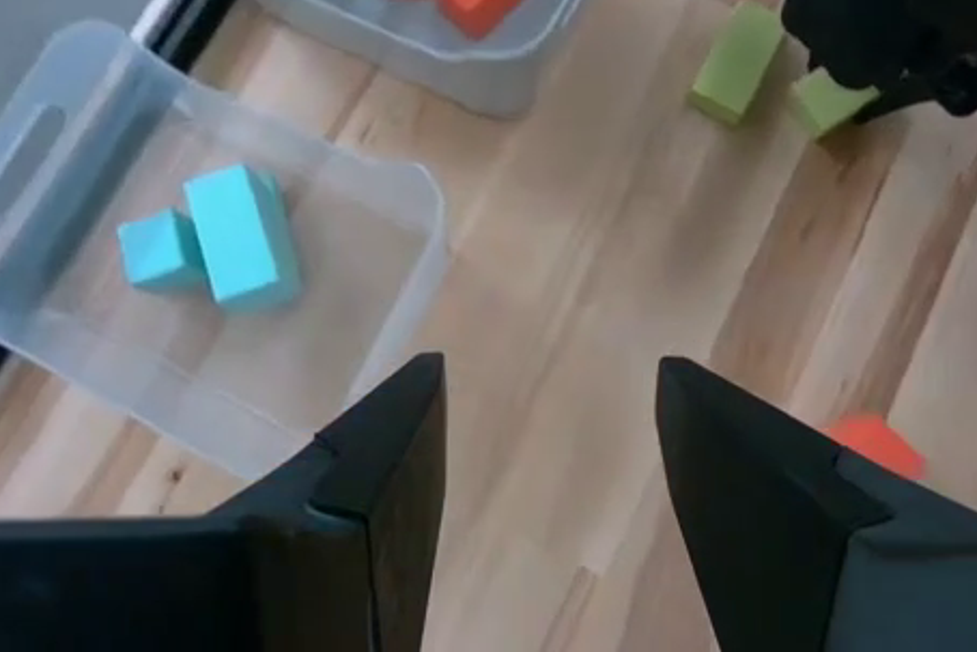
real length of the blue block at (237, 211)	2.6 inches
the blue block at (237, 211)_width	1.6 inches
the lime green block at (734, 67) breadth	1.1 inches
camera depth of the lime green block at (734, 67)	13.9 inches
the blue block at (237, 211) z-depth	12.2 inches
